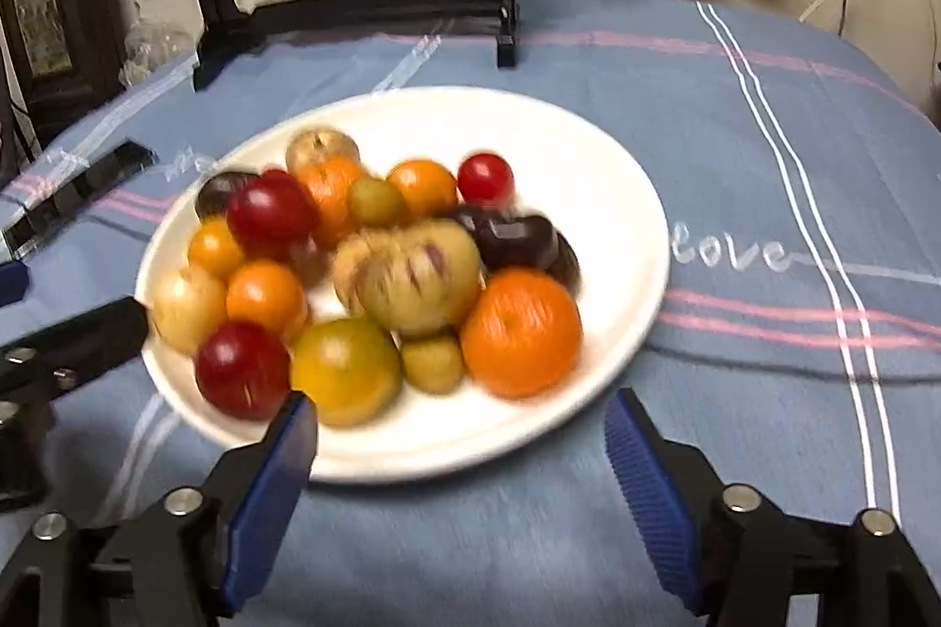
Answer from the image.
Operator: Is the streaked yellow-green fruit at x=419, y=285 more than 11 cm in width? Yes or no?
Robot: No.
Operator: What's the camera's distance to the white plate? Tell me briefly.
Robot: About 26.9 cm.
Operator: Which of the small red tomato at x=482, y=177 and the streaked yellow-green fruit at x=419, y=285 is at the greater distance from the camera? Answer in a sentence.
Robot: That would be the small red tomato.
